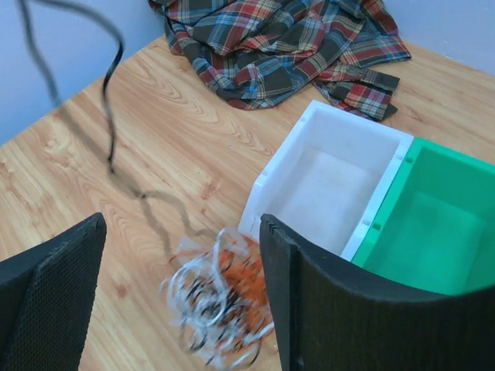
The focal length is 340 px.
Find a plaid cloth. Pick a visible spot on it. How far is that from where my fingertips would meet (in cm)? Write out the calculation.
Where the fingertips would meet: at (183, 222), depth ≈ 14.9 cm
Plaid cloth: at (264, 44), depth ≈ 55.6 cm
Forward = object depth − fingertip depth = 55.6 − 14.9 = 40.7 cm
Right of the fingertips ≈ 11.5 cm
Down from the fingertips ≈ -23.6 cm
Straight-line distance = √(forward² + right² + down²) = √(40.7² + 11.5² + (-23.6)²) = 48.4 cm
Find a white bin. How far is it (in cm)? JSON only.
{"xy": [323, 183], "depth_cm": 44.6}
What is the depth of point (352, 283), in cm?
7.5
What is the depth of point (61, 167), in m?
0.529
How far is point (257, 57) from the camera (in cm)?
56.0
